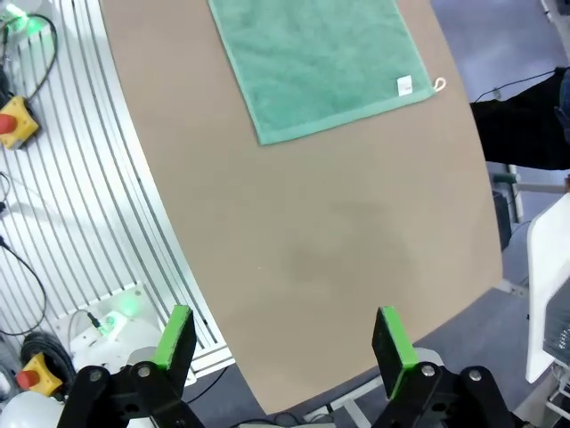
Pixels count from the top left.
How far does the camera sit from the surface at (15,232)? (Unit: m)
0.499
What's the camera depth reading for the surface at (512,195)? (Unit: m)
1.734
What depth would a depth sensor at the camera report for the surface at (284,359)? (Unit: m)
0.513
